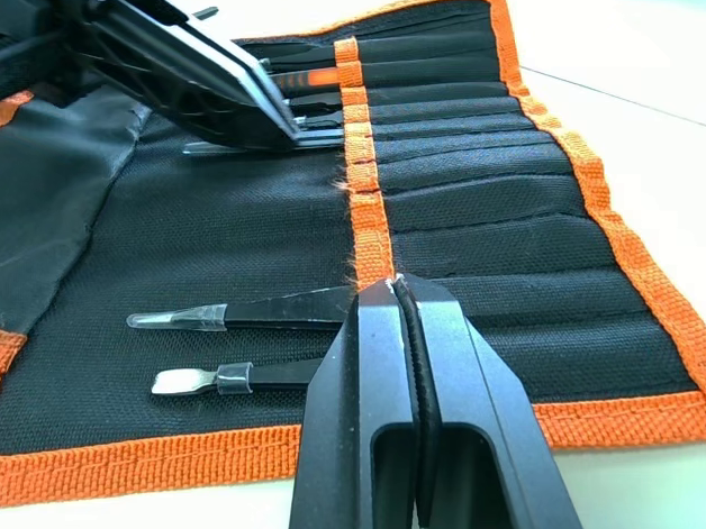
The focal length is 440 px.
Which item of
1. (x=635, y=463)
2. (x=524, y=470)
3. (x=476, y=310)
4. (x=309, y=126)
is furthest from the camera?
(x=309, y=126)

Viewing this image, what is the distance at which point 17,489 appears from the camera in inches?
3.61

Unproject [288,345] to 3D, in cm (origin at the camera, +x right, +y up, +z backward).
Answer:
(-1.6, -2.0, -11.0)

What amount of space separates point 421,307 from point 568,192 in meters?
0.078

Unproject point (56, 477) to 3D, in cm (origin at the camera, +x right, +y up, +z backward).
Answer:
(-6.3, -4.5, -9.3)

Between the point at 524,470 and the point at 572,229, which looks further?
the point at 572,229

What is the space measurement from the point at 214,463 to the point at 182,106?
114 millimetres

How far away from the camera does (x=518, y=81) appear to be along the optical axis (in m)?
0.181

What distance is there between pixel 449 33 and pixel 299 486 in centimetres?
21.2

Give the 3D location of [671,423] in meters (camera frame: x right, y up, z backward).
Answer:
(0.065, -0.033, -0.090)

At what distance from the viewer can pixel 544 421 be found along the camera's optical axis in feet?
0.300

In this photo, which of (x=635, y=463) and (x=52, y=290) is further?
(x=52, y=290)

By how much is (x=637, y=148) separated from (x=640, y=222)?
0.038 m

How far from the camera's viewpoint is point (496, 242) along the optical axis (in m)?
0.121

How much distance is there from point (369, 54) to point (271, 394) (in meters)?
0.161

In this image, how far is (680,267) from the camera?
0.111 metres

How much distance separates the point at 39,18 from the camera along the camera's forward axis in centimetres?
12.7

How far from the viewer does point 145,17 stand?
0.442ft

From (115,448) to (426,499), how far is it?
71mm

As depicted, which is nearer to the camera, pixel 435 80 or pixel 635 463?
pixel 635 463

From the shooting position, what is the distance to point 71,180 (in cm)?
15.3

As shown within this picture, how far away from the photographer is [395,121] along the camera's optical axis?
16.9 cm

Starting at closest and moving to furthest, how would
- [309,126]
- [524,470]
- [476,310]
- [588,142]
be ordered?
[524,470]
[476,310]
[588,142]
[309,126]
